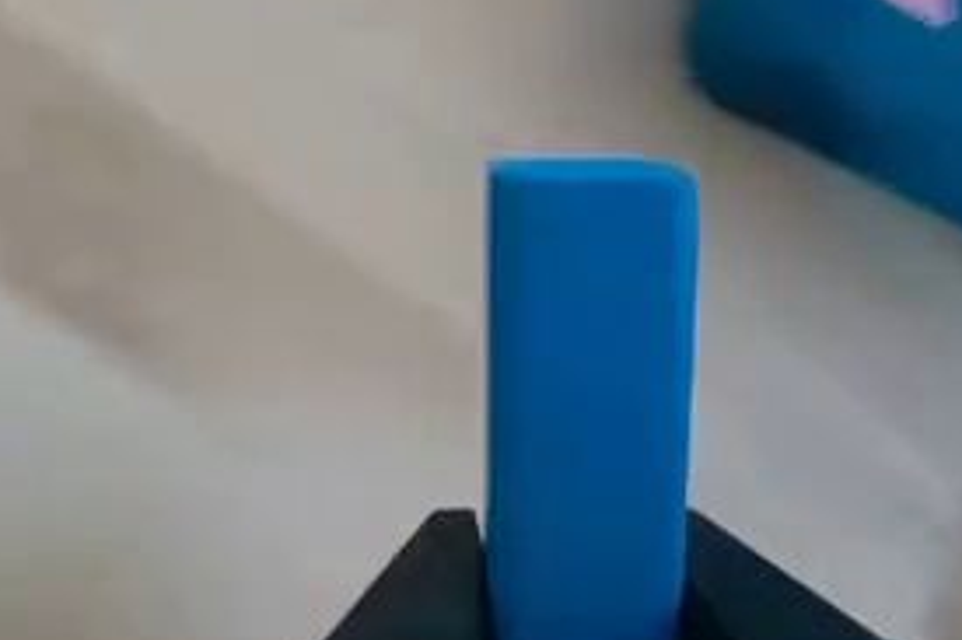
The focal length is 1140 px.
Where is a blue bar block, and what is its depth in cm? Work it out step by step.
Position in the image: (585, 372)
Endpoints: (487, 578), (683, 580)
Size in the image = √((683 − 487)² + (580 − 578)²) = 196 px
Real size ≈ 1.5 cm
Distance from the camera = focal length × real size ÷ size in the image = 1140 × 1.5 ÷ 196 = 8.7 cm
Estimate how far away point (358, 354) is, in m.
0.242
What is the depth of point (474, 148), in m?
0.262
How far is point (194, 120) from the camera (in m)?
0.237
